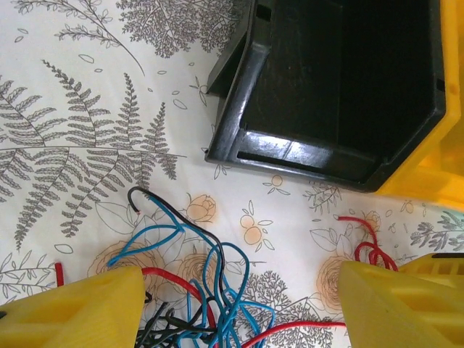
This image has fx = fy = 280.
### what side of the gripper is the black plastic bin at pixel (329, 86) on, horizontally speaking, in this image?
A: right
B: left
A: right

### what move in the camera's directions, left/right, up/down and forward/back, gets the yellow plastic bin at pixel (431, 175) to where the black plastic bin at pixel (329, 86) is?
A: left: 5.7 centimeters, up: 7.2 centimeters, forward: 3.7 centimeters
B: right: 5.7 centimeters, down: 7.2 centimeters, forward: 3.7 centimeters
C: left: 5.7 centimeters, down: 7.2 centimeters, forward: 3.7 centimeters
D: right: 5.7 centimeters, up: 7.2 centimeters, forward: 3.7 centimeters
A: left: 5.7 centimeters, up: 7.2 centimeters, forward: 3.7 centimeters

